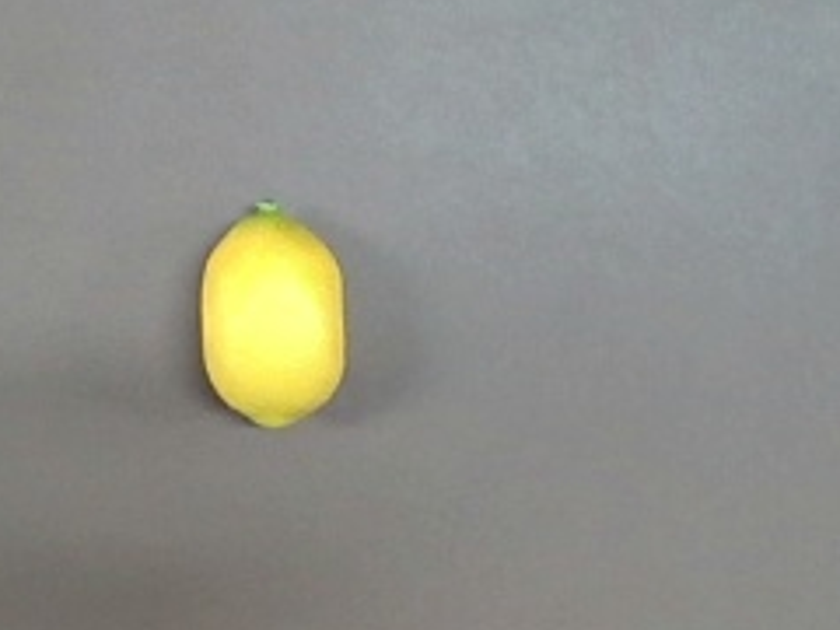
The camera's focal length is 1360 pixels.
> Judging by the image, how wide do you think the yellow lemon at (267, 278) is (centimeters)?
5.5 cm.
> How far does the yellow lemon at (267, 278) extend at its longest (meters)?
0.091 m.
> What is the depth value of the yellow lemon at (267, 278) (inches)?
21.4 in.
